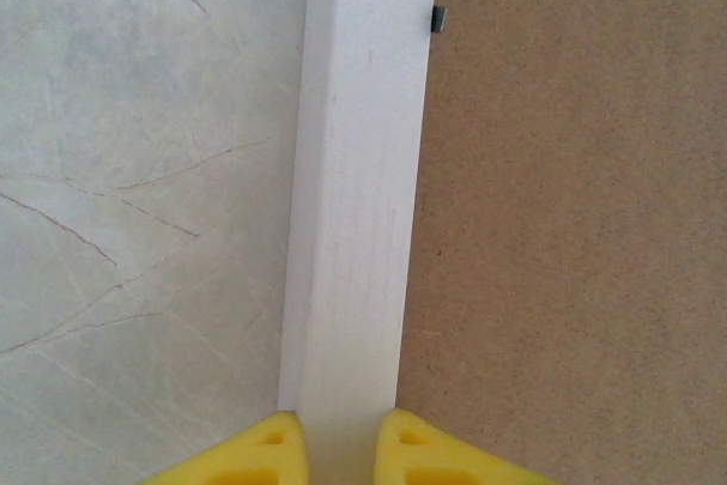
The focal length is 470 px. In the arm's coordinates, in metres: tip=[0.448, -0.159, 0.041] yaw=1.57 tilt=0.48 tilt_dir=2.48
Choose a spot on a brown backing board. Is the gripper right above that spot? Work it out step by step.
Brown backing board: pixel (565, 341)
Spot straight below the gripper: (340, 442)
Gap right in the picture ≈ 0.067 m
Gap up in the picture ≈ 0.011 m
Picture right, in the arm's axes = (cos(yaw), sin(yaw)) = (cos(1.57), sin(1.57)) = (0.001, 1.000)
Picture up, in the arm's axes = (-sin(yaw), cos(yaw)) = (-1.000, 0.001)
Move = gap right × picture right + gap up × picture up = 0.067 × (0.001, 1.000) + 0.011 × (-1.000, 0.001) = (-0.011, 0.067) m
Target = tip + move = (0.448, -0.159) + (-0.011, 0.067) = (0.437, -0.092) m
Length of the move = √((-0.011)² + 0.067²) = 0.068 m
Lined up (within 0.02 m)? 0.068 ≥ 0.02, so no
